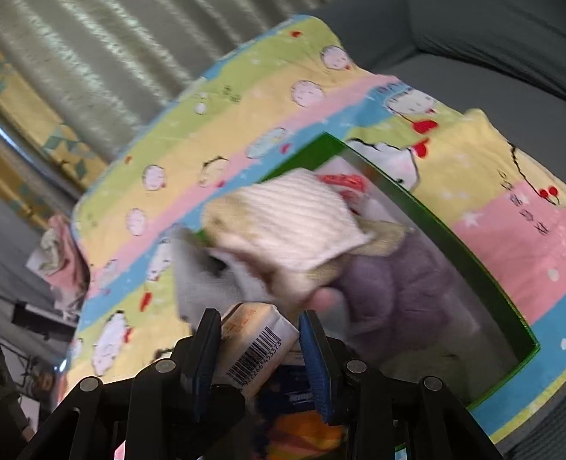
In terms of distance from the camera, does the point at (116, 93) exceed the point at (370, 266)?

Yes

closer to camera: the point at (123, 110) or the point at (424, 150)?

The point at (424, 150)

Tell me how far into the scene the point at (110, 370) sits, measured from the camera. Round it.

About 36 centimetres

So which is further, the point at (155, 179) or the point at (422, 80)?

The point at (155, 179)

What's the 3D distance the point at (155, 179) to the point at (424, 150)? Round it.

About 64 centimetres

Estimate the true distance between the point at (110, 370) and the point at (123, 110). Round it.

About 96 centimetres

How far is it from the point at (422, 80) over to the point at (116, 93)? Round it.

About 105 centimetres

